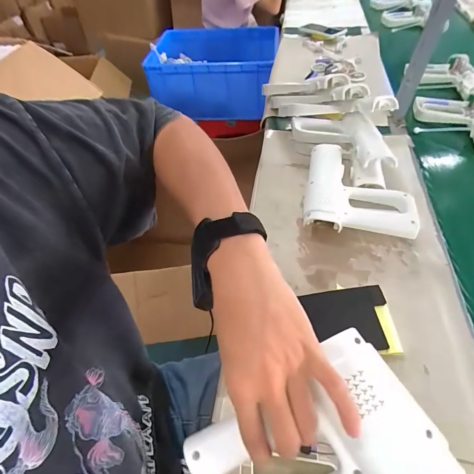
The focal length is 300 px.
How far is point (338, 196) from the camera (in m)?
0.532
